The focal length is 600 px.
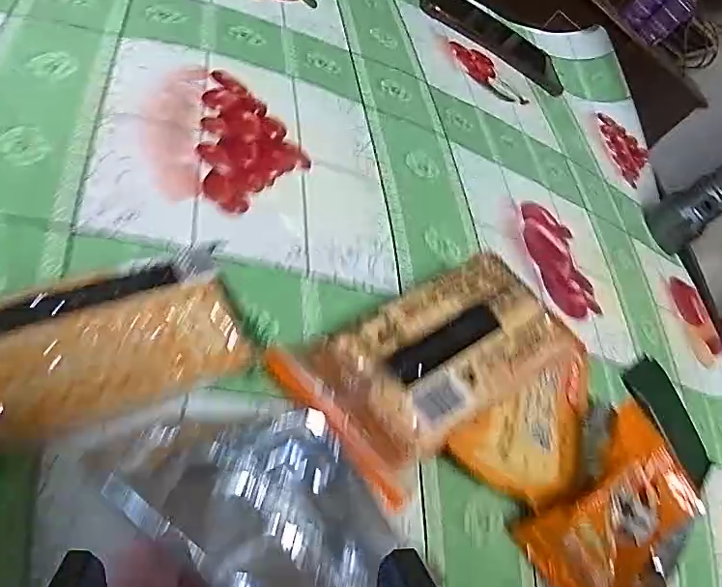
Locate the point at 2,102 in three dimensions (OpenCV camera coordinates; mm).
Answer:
(-145, -89, 213)

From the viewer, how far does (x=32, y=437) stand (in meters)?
0.141

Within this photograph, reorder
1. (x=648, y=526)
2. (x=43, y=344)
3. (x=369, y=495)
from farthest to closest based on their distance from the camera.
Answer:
(x=648, y=526), (x=369, y=495), (x=43, y=344)

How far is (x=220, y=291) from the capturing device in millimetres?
195

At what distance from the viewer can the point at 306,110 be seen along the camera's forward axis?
308 millimetres

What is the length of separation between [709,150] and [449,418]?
1775 millimetres

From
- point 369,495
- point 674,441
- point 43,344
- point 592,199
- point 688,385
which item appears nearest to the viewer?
point 43,344

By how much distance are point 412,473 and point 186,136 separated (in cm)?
17.2

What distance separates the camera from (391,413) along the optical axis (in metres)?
0.197

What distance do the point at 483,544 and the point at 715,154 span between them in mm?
1756

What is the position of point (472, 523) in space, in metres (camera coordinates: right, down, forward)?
(0.048, 0.090, 0.226)

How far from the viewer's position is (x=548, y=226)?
0.386 m

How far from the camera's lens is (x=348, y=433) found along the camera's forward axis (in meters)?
0.193

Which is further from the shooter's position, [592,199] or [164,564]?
[592,199]

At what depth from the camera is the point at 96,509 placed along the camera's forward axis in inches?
6.03

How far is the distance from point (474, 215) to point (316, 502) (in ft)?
0.709

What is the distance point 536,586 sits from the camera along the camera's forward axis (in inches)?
9.01

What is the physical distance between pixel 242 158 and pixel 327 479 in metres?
0.153

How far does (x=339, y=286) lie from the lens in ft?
0.825

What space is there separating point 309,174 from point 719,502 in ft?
1.183

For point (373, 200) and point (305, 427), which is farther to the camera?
point (373, 200)

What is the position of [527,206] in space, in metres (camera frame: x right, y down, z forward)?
(0.111, -0.060, 0.385)

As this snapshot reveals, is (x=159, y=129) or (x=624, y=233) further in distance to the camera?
(x=624, y=233)
